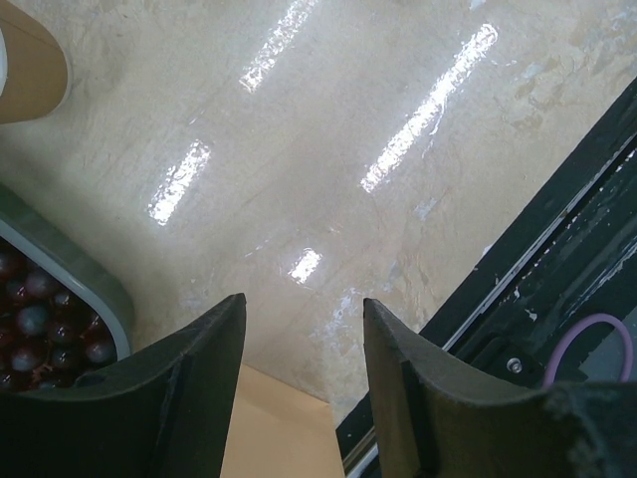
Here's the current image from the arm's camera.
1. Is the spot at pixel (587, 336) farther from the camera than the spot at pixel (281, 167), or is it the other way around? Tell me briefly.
The spot at pixel (587, 336), I'd say.
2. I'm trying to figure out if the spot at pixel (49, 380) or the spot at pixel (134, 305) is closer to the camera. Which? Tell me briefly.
The spot at pixel (49, 380) is nearer.
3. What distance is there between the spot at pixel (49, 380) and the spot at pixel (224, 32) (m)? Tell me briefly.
It's about 0.266 meters.
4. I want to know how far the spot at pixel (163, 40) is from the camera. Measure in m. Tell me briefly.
Roughly 0.259 meters from the viewpoint.
